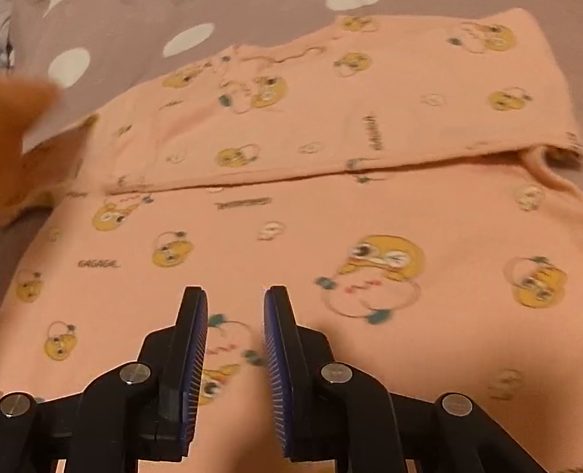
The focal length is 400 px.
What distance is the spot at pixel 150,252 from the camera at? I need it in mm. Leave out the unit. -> 220
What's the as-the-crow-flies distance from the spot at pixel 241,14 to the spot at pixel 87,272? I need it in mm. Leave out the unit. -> 333
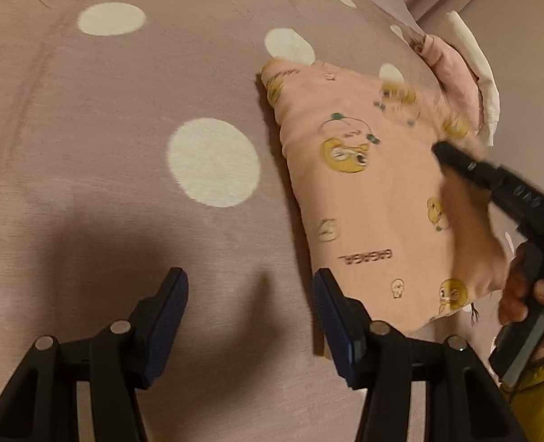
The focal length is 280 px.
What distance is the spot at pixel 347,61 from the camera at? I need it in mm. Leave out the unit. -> 319
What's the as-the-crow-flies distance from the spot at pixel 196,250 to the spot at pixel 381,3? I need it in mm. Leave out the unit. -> 815
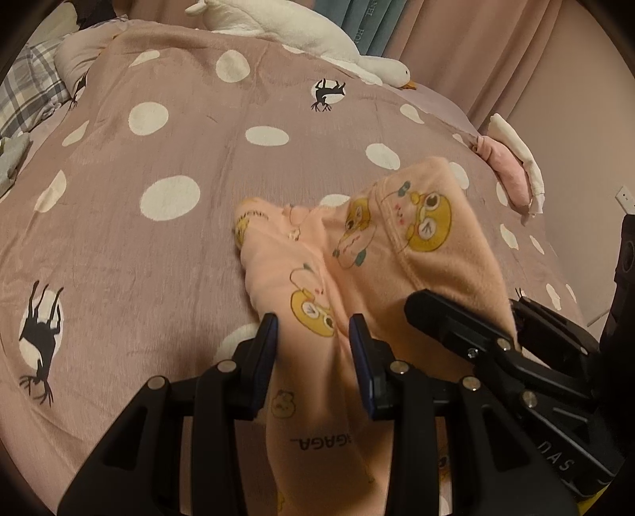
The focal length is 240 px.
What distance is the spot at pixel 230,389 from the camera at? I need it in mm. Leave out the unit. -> 68
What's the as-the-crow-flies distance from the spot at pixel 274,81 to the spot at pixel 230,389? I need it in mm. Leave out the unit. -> 482
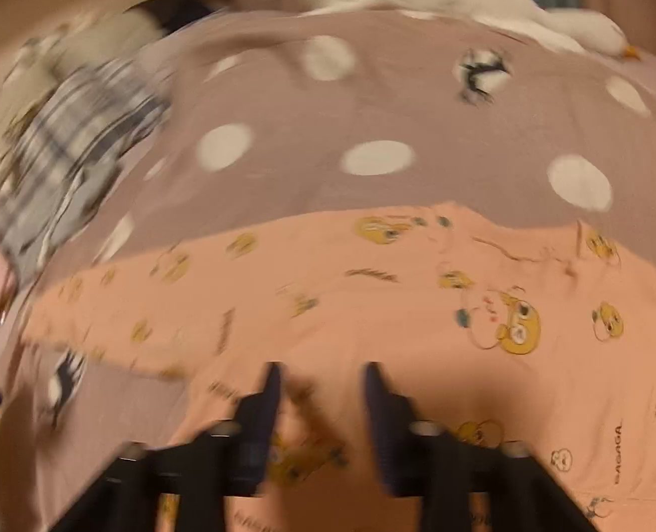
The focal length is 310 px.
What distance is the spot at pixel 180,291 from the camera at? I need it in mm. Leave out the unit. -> 238
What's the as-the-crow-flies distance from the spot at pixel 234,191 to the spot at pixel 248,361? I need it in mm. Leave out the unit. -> 196
